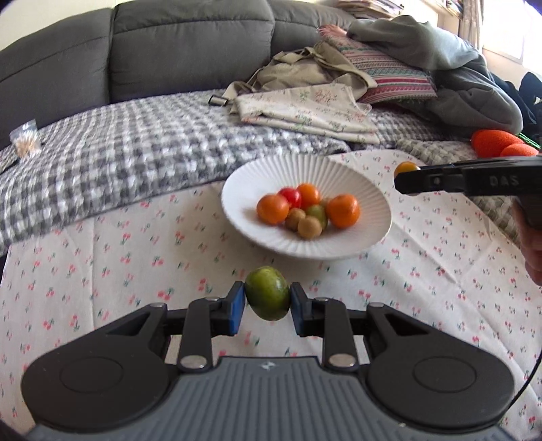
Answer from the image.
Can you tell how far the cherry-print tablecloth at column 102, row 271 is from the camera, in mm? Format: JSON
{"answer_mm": 247}
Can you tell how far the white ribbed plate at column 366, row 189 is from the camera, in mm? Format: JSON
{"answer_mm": 335}
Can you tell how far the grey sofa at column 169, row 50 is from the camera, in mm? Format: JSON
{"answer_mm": 615}
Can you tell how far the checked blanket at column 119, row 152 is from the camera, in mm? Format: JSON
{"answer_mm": 339}
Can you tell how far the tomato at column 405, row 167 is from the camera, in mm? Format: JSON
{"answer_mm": 177}
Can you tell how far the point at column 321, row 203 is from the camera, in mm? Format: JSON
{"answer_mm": 324}
